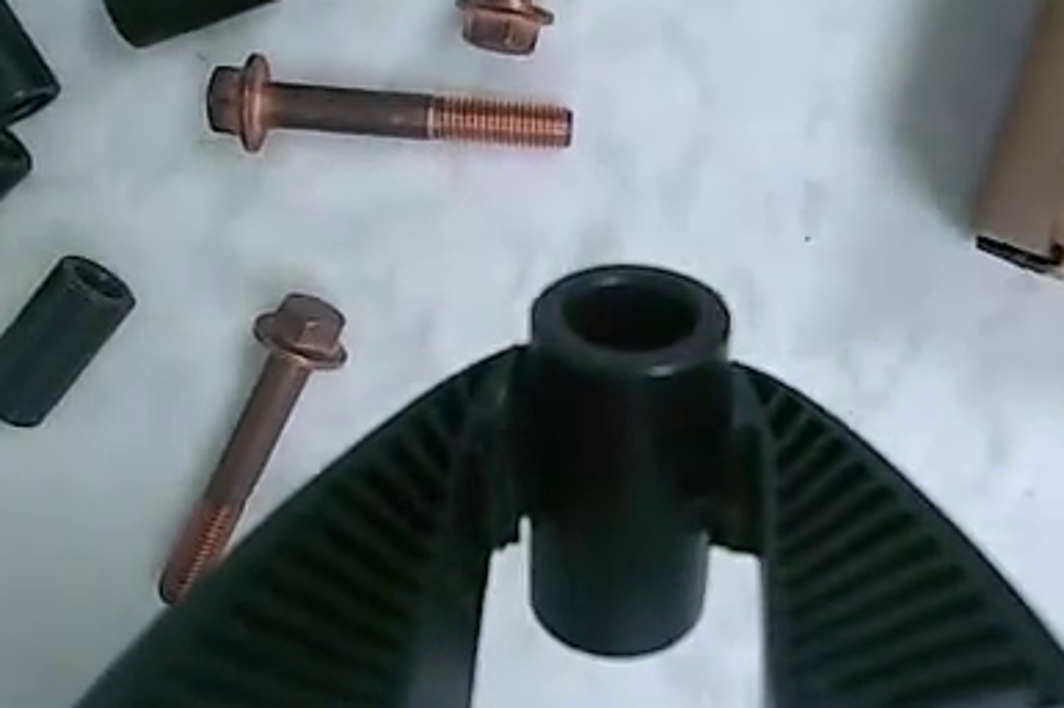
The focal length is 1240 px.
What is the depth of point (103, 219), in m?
0.263
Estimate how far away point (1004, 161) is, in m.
0.245
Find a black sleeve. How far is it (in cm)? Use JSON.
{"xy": [629, 472], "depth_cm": 12.2}
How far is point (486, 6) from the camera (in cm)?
24.0
